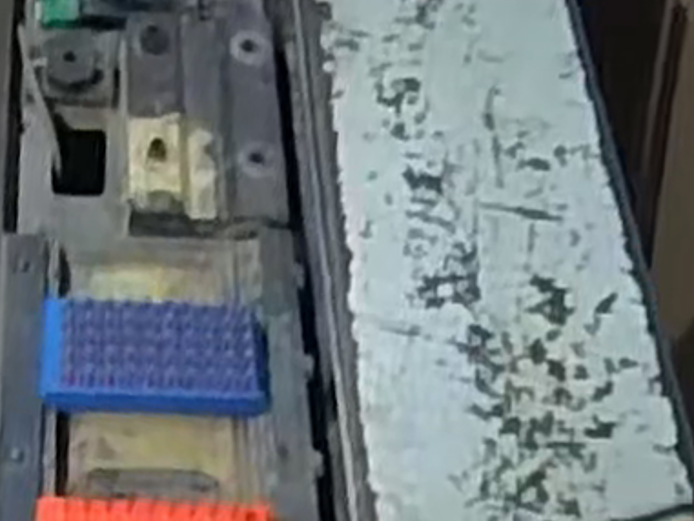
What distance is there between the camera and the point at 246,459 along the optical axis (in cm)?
70.1

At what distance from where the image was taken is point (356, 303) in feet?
2.219

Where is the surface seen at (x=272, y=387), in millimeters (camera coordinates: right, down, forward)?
(-40, 66, 704)

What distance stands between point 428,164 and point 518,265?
73mm

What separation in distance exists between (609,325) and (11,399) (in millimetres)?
303

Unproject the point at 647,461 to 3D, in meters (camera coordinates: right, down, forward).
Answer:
(0.138, 0.094, 0.669)

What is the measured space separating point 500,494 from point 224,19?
1.157 ft

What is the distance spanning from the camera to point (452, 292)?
0.695 m

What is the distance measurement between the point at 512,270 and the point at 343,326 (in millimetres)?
99

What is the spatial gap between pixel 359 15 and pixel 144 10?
14.0cm

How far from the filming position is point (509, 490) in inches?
25.41

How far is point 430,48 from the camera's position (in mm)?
780

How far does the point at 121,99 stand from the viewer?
79.4 centimetres

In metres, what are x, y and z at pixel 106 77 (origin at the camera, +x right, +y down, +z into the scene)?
(-0.148, -0.114, 0.812)

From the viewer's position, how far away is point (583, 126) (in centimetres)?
77.3

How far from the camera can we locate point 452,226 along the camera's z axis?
717 mm

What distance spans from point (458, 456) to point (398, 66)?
23.6 centimetres

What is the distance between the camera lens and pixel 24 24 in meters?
0.812
